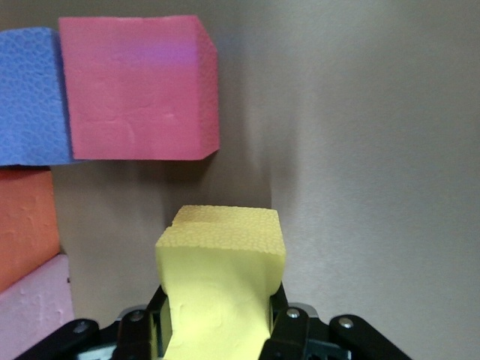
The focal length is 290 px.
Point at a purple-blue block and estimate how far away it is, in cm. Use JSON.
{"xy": [31, 97], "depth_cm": 12.6}
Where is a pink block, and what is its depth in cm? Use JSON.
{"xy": [34, 307], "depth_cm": 17.6}
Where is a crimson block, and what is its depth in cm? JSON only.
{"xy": [139, 89], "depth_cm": 12.4}
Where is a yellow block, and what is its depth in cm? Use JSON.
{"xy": [220, 239], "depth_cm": 13.4}
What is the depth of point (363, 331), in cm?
10.1
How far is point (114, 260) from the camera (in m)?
0.20
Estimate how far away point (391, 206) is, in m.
0.19
